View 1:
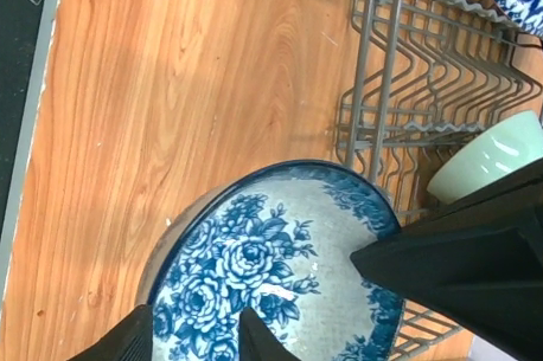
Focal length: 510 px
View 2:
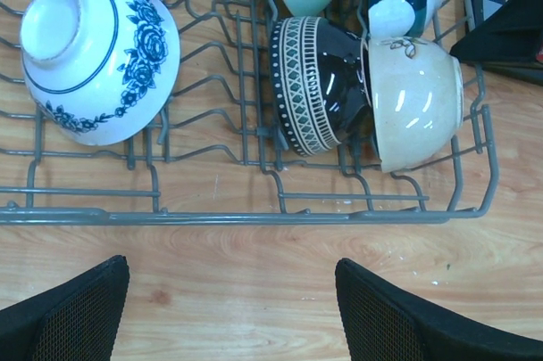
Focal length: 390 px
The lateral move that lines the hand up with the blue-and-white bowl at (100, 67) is 81 mm left.
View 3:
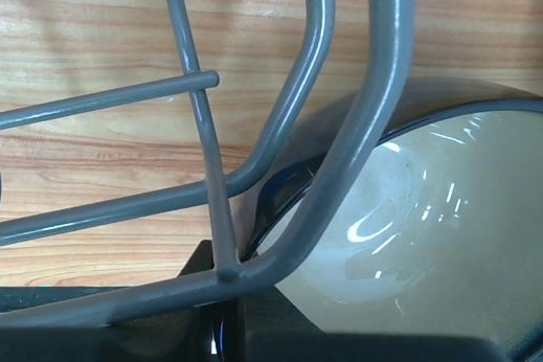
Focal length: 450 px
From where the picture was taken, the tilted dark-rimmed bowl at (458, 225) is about 158 mm away.
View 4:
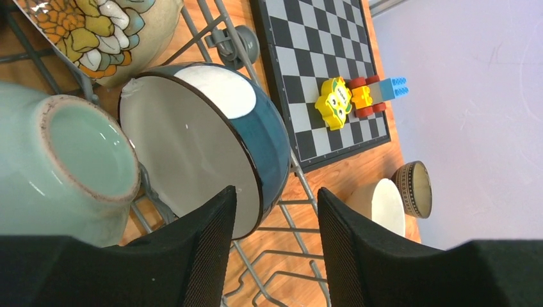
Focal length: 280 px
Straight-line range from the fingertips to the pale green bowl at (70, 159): 92 mm.
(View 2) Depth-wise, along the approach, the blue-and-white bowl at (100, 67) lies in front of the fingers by 134 mm.
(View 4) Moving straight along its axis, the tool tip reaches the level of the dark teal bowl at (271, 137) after 20 mm.
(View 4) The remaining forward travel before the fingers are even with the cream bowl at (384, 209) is 136 mm.
